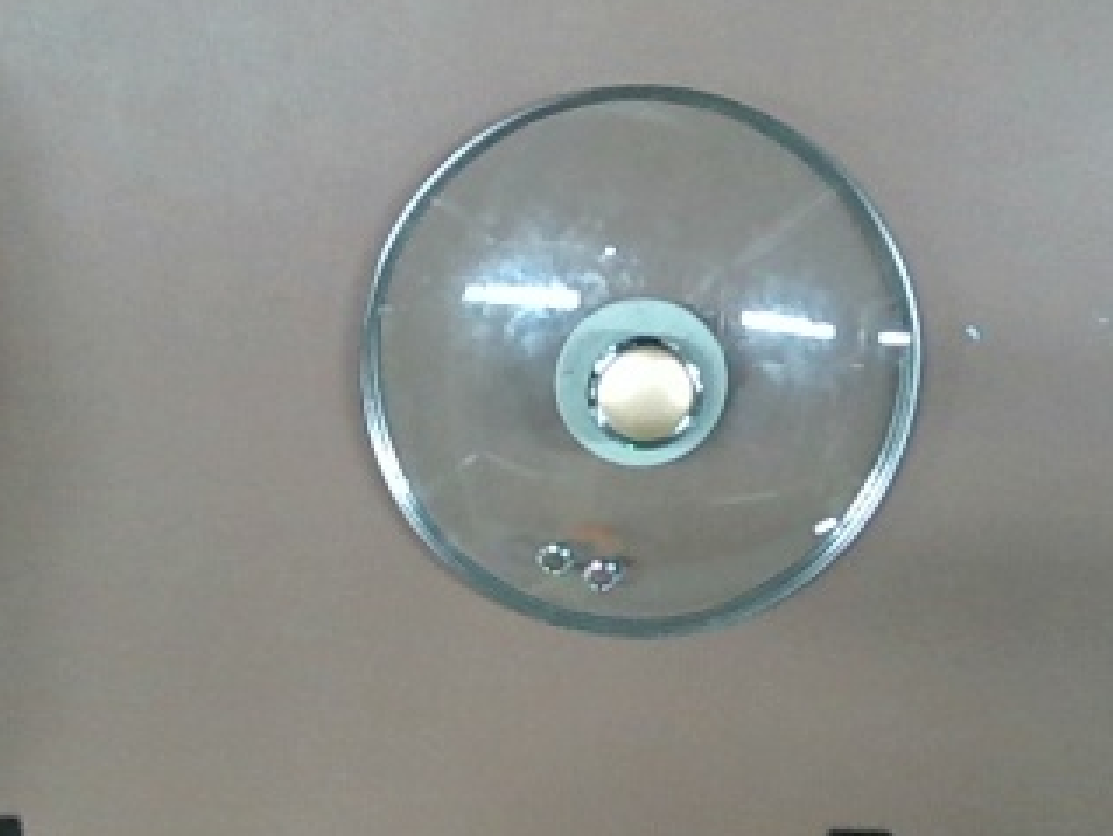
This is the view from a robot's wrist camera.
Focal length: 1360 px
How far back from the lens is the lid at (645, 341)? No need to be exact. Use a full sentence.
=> From the viewpoint of this photo, the lid at (645, 341) is 54 centimetres away.
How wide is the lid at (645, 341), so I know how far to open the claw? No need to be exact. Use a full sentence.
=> Measured across, the lid at (645, 341) comes to 24 centimetres.
